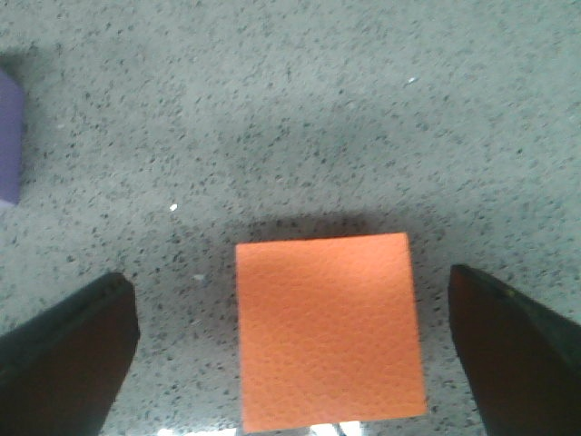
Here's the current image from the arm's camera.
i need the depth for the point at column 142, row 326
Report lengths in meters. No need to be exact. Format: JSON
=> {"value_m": 0.20}
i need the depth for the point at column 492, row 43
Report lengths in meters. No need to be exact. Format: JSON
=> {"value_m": 0.24}
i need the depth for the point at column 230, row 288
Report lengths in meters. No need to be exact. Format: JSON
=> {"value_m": 0.21}
